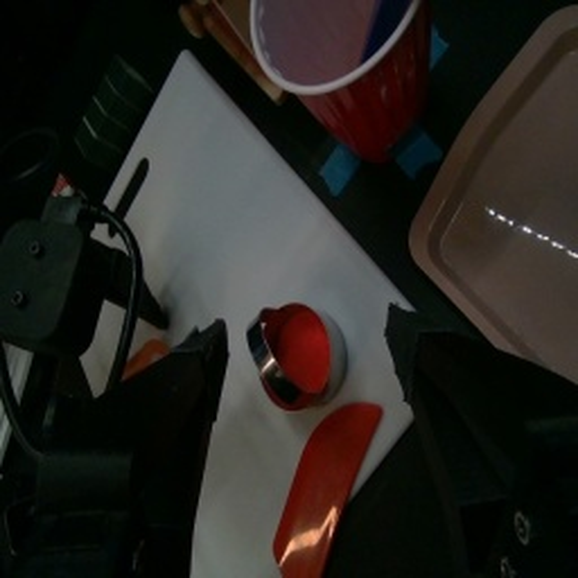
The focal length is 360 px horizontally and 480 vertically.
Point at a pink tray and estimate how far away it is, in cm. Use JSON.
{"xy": [509, 204], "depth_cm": 23.7}
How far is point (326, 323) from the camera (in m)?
0.266
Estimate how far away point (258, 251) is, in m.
0.339
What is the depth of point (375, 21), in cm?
20.1
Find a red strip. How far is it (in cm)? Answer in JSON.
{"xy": [328, 486], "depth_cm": 26.7}
